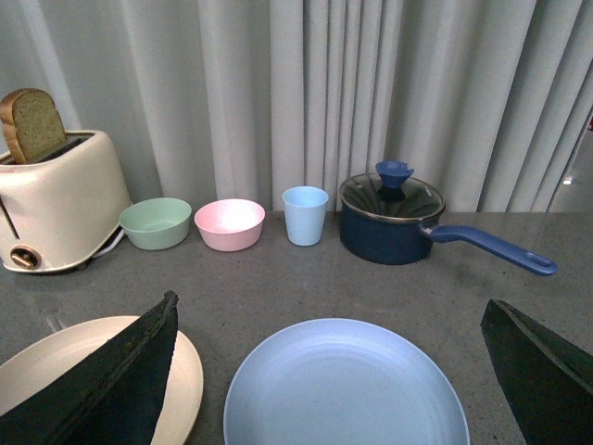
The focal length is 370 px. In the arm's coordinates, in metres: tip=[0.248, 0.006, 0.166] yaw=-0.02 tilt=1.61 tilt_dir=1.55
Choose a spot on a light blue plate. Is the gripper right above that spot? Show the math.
Light blue plate: pixel (328, 380)
Where the gripper would land: below the picture
Gap right in the picture ≈ 0.018 m
Gap up in the picture ≈ 0.191 m
Picture right, in the arm's axes = (cos(yaw), sin(yaw)) = (cos(-0.02), sin(-0.02)) = (1.000, -0.020)
Picture up, in the arm's axes = (-sin(yaw), cos(yaw)) = (0.020, 1.000)
Move = gap right · picture right + gap up · picture up = 0.018 · (1.000, -0.020) + 0.191 · (0.020, 1.000) = (0.022, 0.191) m
Goal = tip + move = (0.248, 0.006) + (0.022, 0.191) = (0.270, 0.197) m
Length of the move = √(0.022² + 0.191²) = 0.192 m
Lined up (within 0.02 m)? 0.192 ≥ 0.02, so no
